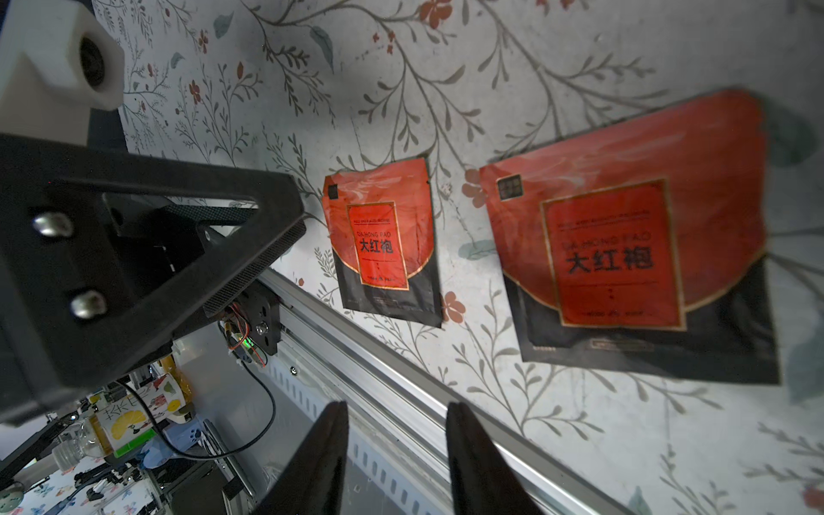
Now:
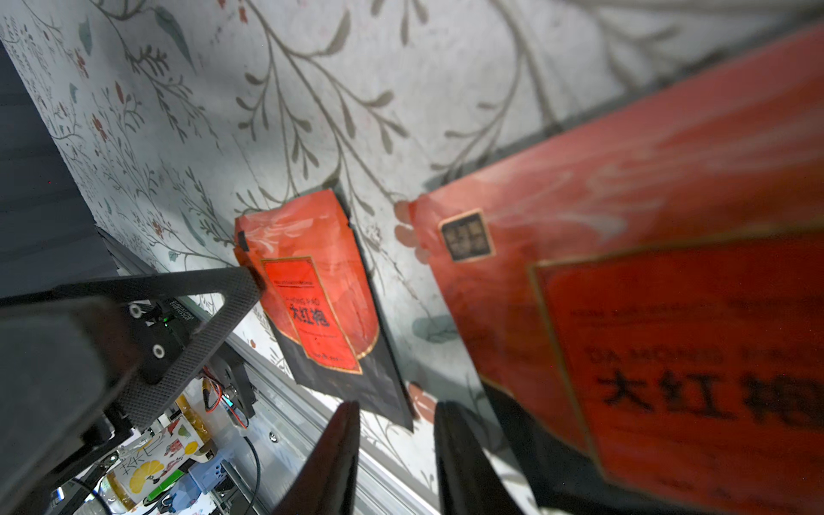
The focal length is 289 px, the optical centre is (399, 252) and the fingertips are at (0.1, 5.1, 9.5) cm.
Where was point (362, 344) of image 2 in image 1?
[415, 265]
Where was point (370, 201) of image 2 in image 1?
[449, 168]
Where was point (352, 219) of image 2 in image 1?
[432, 179]
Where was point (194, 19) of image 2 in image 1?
[347, 42]
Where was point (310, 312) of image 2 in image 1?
[380, 242]
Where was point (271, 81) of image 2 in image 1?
[398, 89]
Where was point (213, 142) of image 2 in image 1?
[328, 119]
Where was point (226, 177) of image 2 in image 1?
[331, 144]
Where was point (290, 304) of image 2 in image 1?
[361, 238]
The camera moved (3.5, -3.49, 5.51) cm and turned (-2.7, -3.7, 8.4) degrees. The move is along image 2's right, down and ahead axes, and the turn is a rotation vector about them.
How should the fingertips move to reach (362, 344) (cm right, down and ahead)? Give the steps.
In image 1: (415, 265)
Lens distortion: small
Corrected for the turn = (415, 265) rotated by (2.7, 3.7, -8.4) degrees = (434, 248)
Parallax in y = 248 − 344 = -96 px
Pixels from centre = 248 − 252 = -4 px
Depth = (focal length × move down − pixels from centre × move ahead) / parallax = (289 × (-3.49) − (-4) × 5.51) / (-96) = (-1008.61 − (-22.04)) / (-96) = -986.57 / (-96) = 10.3 cm
Right of the camera ≈ -1.3 cm
Down from the camera ≈ 3.1 cm
Offset = (right, down, depth) − fingertips = (-1.3, 3.1, 10.3) − (0.1, 5.1, 9.5) = (-1.4, -2.0, 0.8) cm
Between the fingers? no
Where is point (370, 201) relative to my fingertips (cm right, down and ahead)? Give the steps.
In image 1: (449, 168)
Lens distortion: small
Corrected for the turn = (449, 168) rotated by (2.7, 3.7, -8.4) degrees = (455, 144)
Parallax in x = 455 − 370 = 85 px
Pixels from centre = 455 − 399 = 56 px
Depth = (focal length × move right − pixels from centre × move ahead) / parallax = (289 × 3.5 − 56 × 5.51) / 85 = (1011.5 − 308.56) / 85 = 702.94 / 85 = 8.3 cm
Right of the camera = (x − centre x) × depth / focal length = (370 − 399) × 8.3 / 289 = -0.8 cm
Down from the camera = (y − centre y) × depth / focal length = (201 − 252) × 8.3 / 289 = -1.5 cm
Offset = (right, down, depth) − fingertips = (-0.8, -1.5, 8.3) − (0.1, 5.1, 9.5) = (-0.9, -6.6, -1.2) cm
Between the fingers? no
